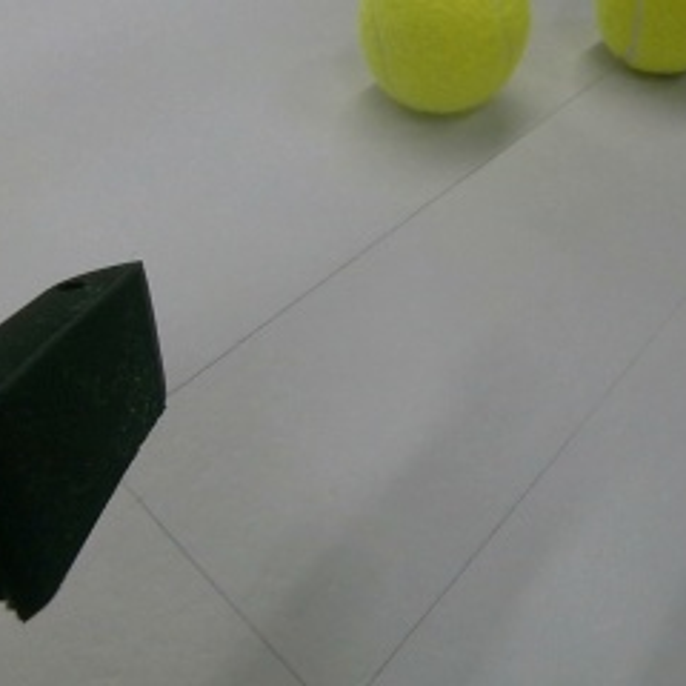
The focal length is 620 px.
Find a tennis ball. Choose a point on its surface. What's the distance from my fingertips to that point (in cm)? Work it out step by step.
Where the fingertips would meet: at (435, 316), depth ≈ 10.8 cm
Tennis ball: at (444, 47), depth ≈ 22.0 cm
Forward = object depth − fingertip depth = 22.0 − 10.8 = 11.2 cm
Right of the fingertips ≈ 0.8 cm
Down from the fingertips ≈ -10.1 cm
Total distance = √(forward² + right² + down²) = √(11.2² + 0.8² + (-10.1)²) = 15.1 cm
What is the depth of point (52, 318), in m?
0.074
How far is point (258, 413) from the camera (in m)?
0.170
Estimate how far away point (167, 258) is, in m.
0.203
